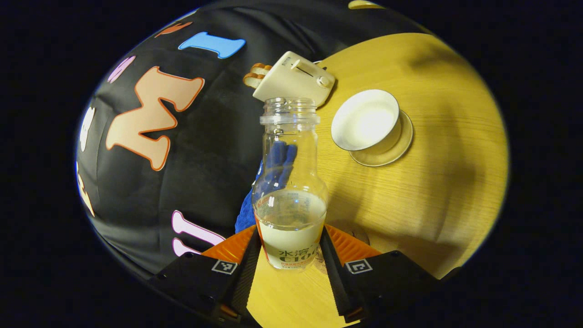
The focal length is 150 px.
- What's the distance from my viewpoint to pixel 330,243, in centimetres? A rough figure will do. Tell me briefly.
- Somewhere near 10 centimetres.
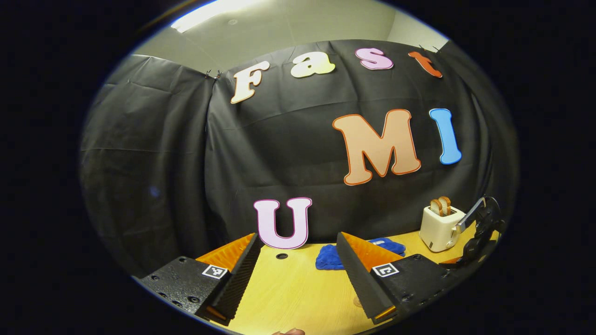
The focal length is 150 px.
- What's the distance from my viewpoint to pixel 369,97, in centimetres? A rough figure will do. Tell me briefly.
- Somewhere near 53 centimetres.
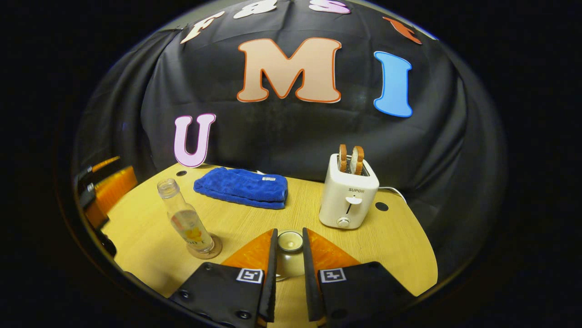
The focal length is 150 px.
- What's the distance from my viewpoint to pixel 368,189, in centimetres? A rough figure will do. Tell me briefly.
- Somewhere near 29 centimetres.
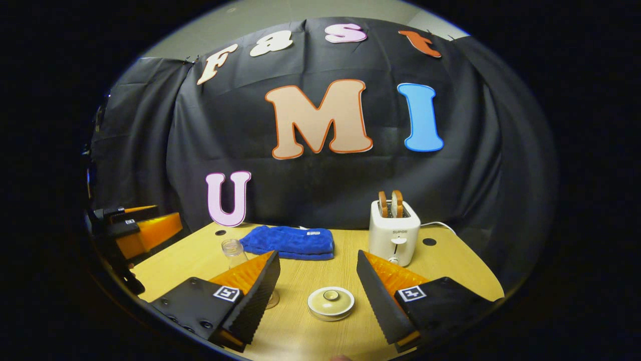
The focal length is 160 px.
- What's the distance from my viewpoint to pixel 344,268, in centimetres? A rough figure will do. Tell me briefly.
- Somewhere near 40 centimetres.
